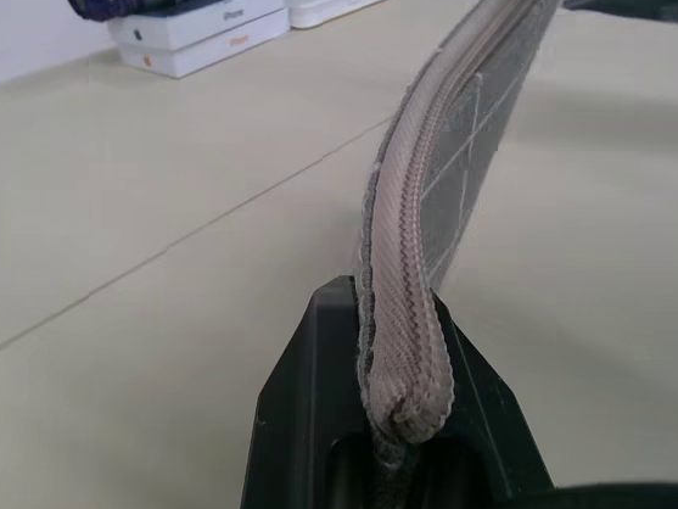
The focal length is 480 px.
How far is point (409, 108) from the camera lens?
8.1 centimetres

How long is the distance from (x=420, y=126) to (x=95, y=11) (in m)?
0.470

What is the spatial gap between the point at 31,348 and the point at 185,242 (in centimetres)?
9.1

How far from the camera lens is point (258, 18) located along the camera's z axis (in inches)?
20.49

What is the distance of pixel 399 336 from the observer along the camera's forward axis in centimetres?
6.3

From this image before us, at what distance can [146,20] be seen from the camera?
0.444m

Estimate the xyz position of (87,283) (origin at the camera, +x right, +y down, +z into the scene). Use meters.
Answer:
(-0.131, 0.015, 0.246)

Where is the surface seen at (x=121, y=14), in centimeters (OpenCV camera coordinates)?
(-20.6, -22.8, 44.2)

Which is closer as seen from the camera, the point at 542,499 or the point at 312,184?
the point at 542,499

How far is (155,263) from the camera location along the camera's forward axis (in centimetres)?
25.6

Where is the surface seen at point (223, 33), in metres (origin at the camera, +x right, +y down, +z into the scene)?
(-0.119, -0.228, 0.489)

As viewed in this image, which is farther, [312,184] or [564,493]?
[312,184]

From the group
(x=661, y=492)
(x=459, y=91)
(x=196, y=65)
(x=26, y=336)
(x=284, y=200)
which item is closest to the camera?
(x=661, y=492)

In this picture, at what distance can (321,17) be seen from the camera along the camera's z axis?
22.52 inches

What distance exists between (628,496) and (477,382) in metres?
0.022

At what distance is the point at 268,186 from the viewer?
1.007ft

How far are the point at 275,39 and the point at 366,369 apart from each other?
21.81 inches

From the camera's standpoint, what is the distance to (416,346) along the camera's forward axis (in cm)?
6.2

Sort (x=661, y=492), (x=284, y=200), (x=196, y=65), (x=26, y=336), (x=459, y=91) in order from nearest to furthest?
(x=661, y=492) → (x=459, y=91) → (x=26, y=336) → (x=284, y=200) → (x=196, y=65)

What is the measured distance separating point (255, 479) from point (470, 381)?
3.0 cm

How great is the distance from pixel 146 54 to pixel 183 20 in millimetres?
53

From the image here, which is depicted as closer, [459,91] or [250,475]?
[250,475]

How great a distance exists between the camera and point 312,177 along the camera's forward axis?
12.31 inches
